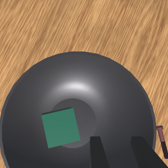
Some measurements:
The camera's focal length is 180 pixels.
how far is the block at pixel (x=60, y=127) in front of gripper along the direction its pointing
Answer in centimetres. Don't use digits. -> five centimetres
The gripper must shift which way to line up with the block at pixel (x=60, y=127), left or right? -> left
